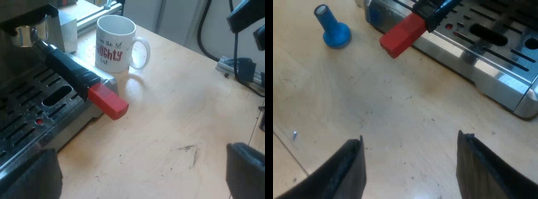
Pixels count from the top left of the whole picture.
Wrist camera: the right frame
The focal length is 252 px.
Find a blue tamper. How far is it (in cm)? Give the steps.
Position in the image: (333, 27)
Edge pixels: (314, 12), (346, 44)
Apparent size = sqrt((346 - 314)^2 + (44 - 12)^2) = 45 px
Actual size: about 7.5 cm
Distance from the camera = focal length * actual size / apparent size = 252 * 7.5 / 45 = 42.0 cm
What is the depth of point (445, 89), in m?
0.389
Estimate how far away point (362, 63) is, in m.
0.438
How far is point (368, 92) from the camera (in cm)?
41.1
